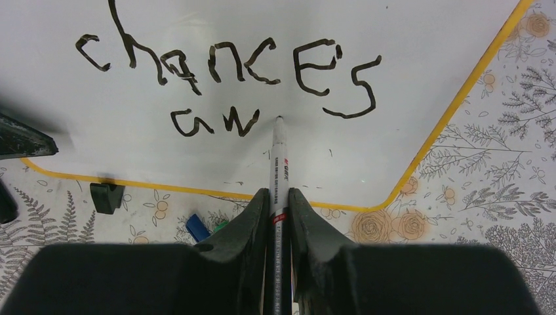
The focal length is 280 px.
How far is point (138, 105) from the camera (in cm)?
18.0
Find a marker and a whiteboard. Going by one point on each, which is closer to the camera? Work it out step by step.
Marker: at (282, 278), depth ≈ 10.2 cm
Whiteboard: at (369, 60), depth ≈ 15.6 cm
Comparison: 10.2 < 15.6
Closer: marker
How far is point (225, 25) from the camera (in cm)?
14.5
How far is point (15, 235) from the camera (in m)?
0.241
